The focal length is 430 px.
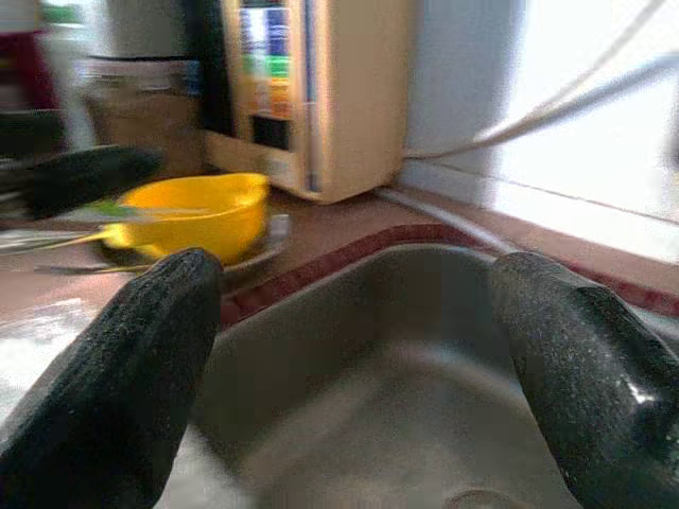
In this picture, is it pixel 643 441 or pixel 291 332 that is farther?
pixel 291 332

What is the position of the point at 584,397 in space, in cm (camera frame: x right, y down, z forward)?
(3.9, 2.4, 6.7)

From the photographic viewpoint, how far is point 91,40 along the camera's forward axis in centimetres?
48.5

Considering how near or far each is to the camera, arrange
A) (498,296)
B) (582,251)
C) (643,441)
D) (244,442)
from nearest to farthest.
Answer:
(643,441) < (498,296) < (244,442) < (582,251)

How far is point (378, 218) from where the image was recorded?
45.8 centimetres

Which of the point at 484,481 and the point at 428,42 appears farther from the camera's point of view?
the point at 428,42

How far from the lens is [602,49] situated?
1.203 ft

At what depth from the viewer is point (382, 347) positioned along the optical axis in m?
0.46

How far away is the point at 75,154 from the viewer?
0.19m

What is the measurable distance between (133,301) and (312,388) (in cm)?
35.9

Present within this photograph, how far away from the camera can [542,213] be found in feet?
1.46

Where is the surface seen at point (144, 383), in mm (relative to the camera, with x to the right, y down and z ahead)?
(-28, 20, 62)

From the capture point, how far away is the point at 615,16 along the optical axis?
353 mm

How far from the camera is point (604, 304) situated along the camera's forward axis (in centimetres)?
6.9

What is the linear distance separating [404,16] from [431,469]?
445 millimetres

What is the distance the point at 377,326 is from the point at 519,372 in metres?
0.37
